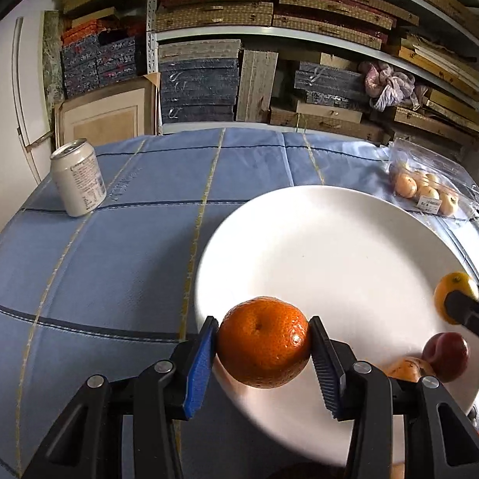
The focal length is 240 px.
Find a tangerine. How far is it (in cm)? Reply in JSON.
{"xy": [263, 348], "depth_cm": 9.8}
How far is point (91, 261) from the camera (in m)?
0.20
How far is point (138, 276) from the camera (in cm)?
19.1
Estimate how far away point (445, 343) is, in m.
0.12
